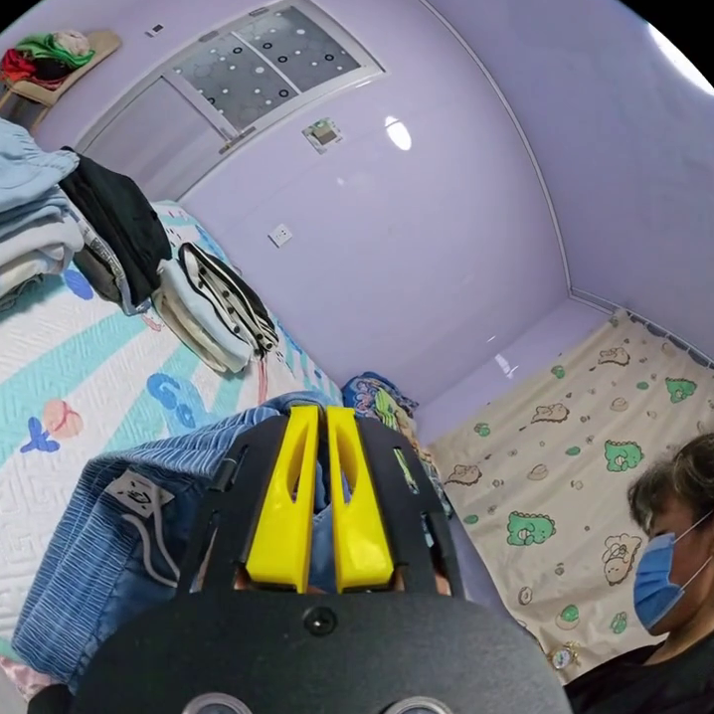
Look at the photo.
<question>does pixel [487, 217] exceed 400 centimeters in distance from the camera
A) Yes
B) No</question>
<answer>B)</answer>
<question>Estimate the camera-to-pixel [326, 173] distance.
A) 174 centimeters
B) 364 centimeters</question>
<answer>A)</answer>
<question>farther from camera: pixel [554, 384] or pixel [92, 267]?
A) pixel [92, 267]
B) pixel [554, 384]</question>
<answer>B)</answer>
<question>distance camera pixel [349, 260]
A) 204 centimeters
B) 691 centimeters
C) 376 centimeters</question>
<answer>A)</answer>
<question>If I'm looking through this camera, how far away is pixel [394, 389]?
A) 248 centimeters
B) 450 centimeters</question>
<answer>A)</answer>
